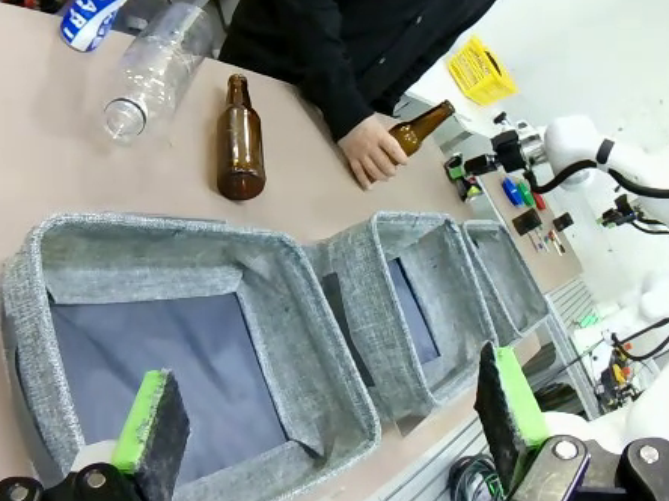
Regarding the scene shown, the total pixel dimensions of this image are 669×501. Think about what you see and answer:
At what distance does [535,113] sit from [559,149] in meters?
2.563

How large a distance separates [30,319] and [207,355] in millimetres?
194

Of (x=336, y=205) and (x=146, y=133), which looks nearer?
(x=146, y=133)

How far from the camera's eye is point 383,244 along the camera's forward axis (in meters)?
0.688

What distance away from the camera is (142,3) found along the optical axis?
2.143 metres

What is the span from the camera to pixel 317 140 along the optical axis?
32.91 inches

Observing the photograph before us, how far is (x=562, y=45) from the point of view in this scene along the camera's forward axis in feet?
10.625

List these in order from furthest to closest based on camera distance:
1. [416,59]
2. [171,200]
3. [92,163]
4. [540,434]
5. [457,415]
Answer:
[416,59] → [457,415] → [171,200] → [92,163] → [540,434]

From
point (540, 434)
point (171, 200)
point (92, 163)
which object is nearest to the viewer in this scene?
point (540, 434)

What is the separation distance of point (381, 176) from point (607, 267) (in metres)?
2.754

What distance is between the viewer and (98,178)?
0.471 metres

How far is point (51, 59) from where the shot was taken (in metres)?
0.485

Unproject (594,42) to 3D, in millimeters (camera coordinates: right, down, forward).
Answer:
(1719, -1339, 3127)

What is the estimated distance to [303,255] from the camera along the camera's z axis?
1.728ft

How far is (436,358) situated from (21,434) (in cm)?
58.0

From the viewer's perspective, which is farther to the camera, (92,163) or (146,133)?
(146,133)

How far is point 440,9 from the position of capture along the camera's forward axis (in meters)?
0.921

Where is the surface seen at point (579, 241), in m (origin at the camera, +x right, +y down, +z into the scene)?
(1.529, -0.046, 3.184)

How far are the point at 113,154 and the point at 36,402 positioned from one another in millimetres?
282

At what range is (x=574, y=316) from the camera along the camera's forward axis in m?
2.168

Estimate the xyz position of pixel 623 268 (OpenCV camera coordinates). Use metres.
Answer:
(1.776, 0.124, 3.046)

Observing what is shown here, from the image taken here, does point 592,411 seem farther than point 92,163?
Yes

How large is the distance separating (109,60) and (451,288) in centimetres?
56.7
